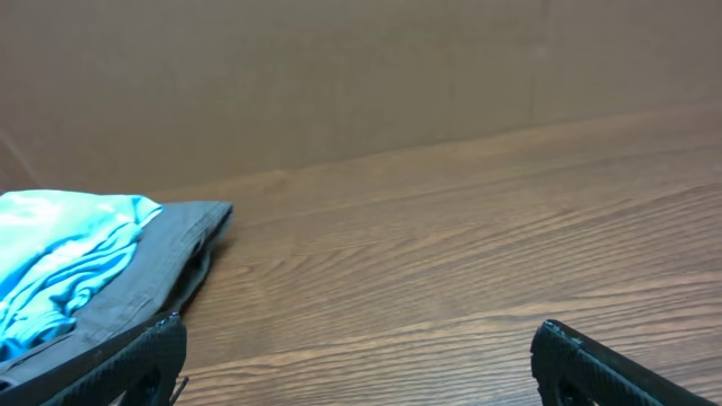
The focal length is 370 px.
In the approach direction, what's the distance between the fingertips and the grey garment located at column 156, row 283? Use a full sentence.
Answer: The fingertips would draw even with the grey garment located at column 156, row 283 after a forward move of 16.8 cm.
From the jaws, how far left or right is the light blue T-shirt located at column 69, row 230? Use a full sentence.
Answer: The horizontal offset in the image from the tool tip to the light blue T-shirt located at column 69, row 230 is 25.7 cm left.
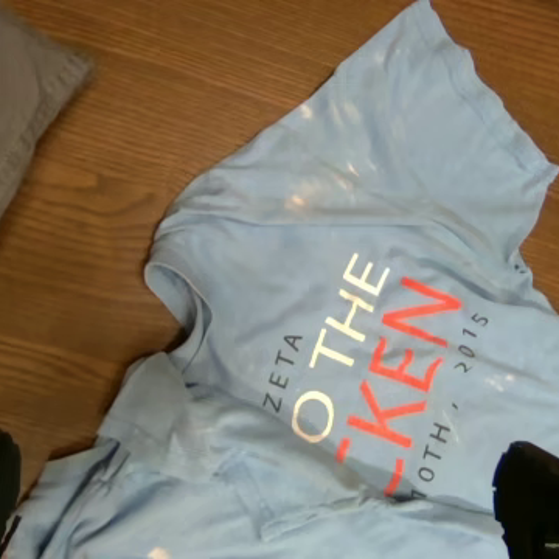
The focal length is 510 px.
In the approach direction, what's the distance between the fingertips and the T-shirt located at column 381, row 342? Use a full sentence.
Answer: The fingertips would draw even with the T-shirt located at column 381, row 342 after a forward move of 25.7 cm.
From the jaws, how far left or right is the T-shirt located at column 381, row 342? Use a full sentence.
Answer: The horizontal offset in the image from the tool tip to the T-shirt located at column 381, row 342 is 9.2 cm right.
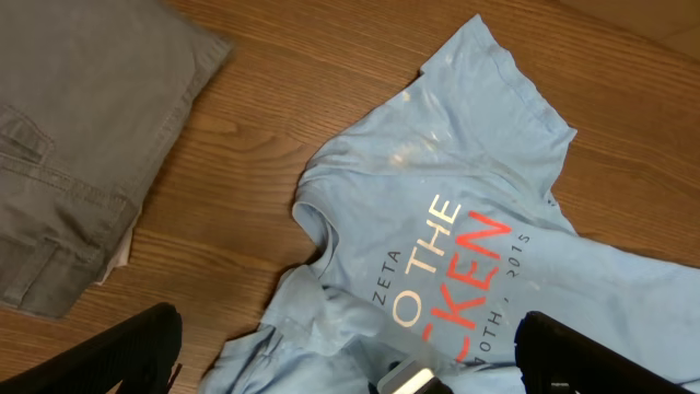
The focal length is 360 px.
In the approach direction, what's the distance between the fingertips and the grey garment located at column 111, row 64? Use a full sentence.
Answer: The fingertips would draw even with the grey garment located at column 111, row 64 after a forward move of 21.0 cm.
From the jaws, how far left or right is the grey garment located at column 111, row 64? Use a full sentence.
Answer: The horizontal offset in the image from the tool tip to the grey garment located at column 111, row 64 is 18.1 cm left.
